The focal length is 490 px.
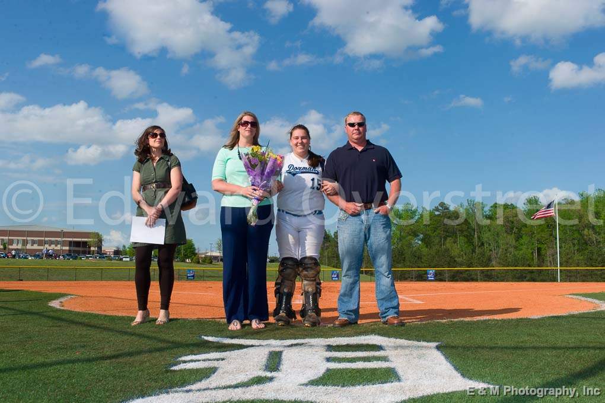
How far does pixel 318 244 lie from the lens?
5.02 meters

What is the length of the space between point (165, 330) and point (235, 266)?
88cm

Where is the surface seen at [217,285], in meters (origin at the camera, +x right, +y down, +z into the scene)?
(-3.65, 3.61, 20.83)

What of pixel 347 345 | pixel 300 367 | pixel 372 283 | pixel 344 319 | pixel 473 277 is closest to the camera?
pixel 300 367

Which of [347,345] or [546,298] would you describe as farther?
[546,298]

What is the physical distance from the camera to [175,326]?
4648 millimetres

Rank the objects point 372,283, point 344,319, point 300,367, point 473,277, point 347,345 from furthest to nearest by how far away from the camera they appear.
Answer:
1. point 473,277
2. point 372,283
3. point 344,319
4. point 347,345
5. point 300,367

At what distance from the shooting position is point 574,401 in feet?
6.98

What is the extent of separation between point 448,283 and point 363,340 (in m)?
23.5

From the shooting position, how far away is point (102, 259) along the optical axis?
77.9 m

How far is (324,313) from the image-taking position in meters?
6.81

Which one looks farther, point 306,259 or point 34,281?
point 34,281

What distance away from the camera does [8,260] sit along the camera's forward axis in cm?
4666

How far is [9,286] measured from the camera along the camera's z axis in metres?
18.9

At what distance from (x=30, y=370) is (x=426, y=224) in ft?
232

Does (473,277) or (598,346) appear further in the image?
(473,277)

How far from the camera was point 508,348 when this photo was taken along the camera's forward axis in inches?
134

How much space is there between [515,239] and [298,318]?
2666 inches

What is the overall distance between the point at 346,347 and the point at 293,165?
2167 mm

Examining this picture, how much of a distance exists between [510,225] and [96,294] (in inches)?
2584

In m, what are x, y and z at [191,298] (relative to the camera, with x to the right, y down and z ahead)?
(-2.39, 2.10, 10.50)

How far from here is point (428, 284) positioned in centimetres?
2581

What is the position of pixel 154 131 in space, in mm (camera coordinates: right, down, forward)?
(-1548, -732, 5082)
